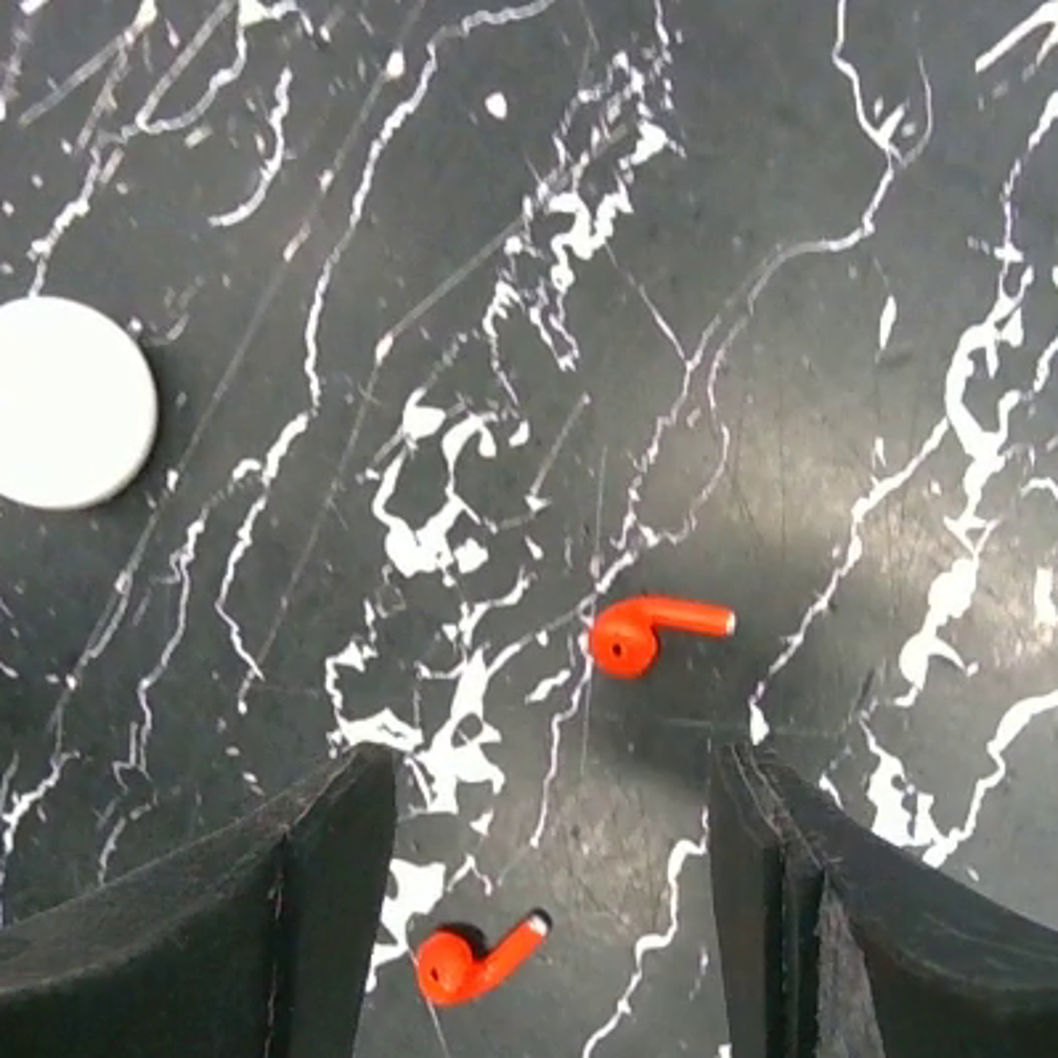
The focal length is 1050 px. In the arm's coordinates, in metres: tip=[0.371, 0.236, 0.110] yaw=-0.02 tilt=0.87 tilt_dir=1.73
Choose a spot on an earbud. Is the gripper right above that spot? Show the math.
Earbud: at (624, 629)
Spot straight below the gripper: (643, 708)
Gap right in the picture ≈ -0.003 m
Gap up in the picture ≈ 0.019 m
Picture right, in the arm's axes = (cos(yaw), sin(yaw)) = (cos(-0.02), sin(-0.02)) = (1.000, -0.020)
Picture up, in the arm's axes = (-sin(yaw), cos(yaw)) = (0.020, 1.000)
Move = gap right × picture right + gap up × picture up = -0.003 × (1.000, -0.020) + 0.019 × (0.020, 1.000) = (-0.003, 0.019) m
Goal = tip + move = (0.371, 0.236) + (-0.003, 0.019) = (0.368, 0.255) m
Distance to move = √((-0.003)² + 0.019²) = 0.019 m
Lined up (within 0.02 m)? 0.019 < 0.02, so yes
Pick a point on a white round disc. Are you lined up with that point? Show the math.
White round disc: at (54, 391)
Spot straight below the gripper: (643, 708)
Gap right in the picture ≈ -0.140 m
Gap up in the picture ≈ 0.075 m
Picture right, in the arm's axes = (cos(yaw), sin(yaw)) = (cos(-0.02), sin(-0.02)) = (1.000, -0.020)
Picture up, in the arm's axes = (-sin(yaw), cos(yaw)) = (0.020, 1.000)
Move = gap right × picture right + gap up × picture up = -0.140 × (1.000, -0.020) + 0.075 × (0.020, 1.000) = (-0.139, 0.078) m
Goal = tip + move = (0.371, 0.236) + (-0.139, 0.078) = (0.232, 0.314) m
Distance to move = √((-0.139)² + 0.078²) = 0.159 m
Lined up (within 0.02 m)? 0.159 ≥ 0.02, so no
